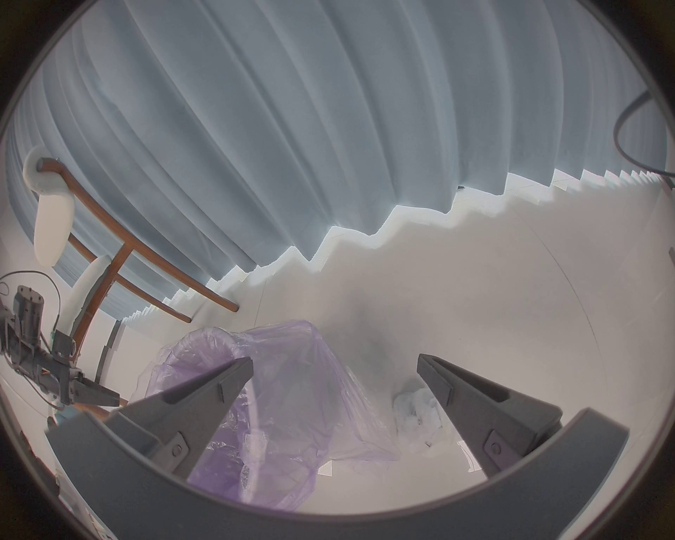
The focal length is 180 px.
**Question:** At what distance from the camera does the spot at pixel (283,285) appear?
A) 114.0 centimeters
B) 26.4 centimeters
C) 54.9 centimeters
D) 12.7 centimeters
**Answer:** C)

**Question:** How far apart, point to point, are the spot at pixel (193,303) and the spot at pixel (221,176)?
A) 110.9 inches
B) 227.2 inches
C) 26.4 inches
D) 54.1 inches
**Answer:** C)

